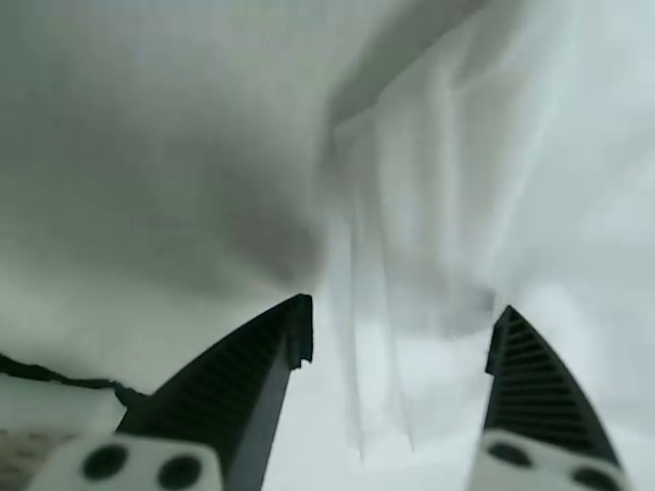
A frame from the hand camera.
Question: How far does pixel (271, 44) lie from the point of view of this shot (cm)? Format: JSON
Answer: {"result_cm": 10.1}

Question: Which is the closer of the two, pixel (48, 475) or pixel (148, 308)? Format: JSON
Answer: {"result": "pixel (48, 475)"}

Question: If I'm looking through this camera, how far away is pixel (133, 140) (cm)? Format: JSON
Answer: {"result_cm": 10.9}

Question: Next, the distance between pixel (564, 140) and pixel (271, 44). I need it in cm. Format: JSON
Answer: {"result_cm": 7.5}

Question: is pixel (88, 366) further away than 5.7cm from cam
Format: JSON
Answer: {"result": true}

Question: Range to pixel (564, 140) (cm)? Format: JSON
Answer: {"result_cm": 11.7}

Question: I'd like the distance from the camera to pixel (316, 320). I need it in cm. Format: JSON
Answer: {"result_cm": 13.3}

